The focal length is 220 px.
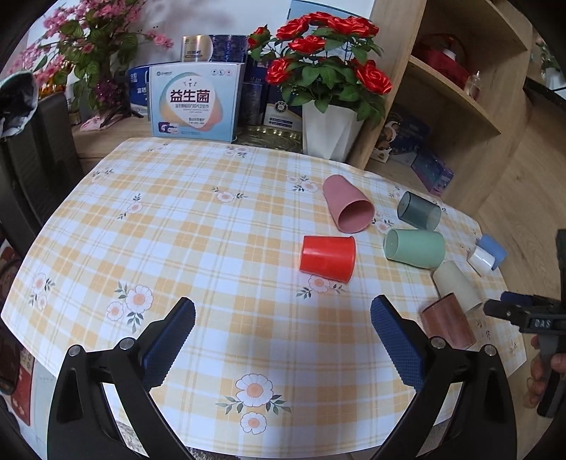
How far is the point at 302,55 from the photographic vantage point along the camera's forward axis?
0.33 meters

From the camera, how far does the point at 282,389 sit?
192 millimetres

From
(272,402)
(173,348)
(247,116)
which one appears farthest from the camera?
(247,116)

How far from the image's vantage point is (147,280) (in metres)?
0.24

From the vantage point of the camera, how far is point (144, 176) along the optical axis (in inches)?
14.83

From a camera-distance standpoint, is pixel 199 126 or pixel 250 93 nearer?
pixel 199 126

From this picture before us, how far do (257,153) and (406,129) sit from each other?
0.60m

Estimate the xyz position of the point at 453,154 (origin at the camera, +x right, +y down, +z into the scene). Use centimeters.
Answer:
(65.3, -30.7, 59.3)

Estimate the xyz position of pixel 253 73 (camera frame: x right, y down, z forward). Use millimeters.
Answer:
(-92, -509, 545)

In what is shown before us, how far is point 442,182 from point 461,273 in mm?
505

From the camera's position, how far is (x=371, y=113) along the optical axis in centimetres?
37.3

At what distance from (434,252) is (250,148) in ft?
1.56

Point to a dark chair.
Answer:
[32,149]

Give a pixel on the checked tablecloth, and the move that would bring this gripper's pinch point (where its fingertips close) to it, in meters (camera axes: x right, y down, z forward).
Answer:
[198, 226], offset (-0.129, -0.047, 0.189)

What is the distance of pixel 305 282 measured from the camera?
292 mm

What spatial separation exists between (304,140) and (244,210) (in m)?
0.31

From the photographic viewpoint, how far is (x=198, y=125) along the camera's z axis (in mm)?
544

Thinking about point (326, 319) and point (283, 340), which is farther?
point (326, 319)

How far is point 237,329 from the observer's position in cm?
23.0
